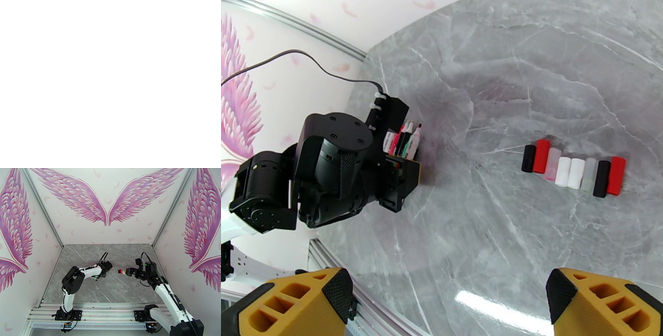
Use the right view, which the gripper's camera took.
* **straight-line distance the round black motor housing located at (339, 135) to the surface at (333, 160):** 2.3 centimeters.
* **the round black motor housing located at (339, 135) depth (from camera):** 19.2 centimeters.
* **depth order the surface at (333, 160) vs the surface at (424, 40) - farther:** The surface at (424, 40).
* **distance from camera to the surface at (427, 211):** 36.6 centimeters.
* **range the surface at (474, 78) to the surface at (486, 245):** 26.0 centimeters.
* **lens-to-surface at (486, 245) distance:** 28.5 centimeters.
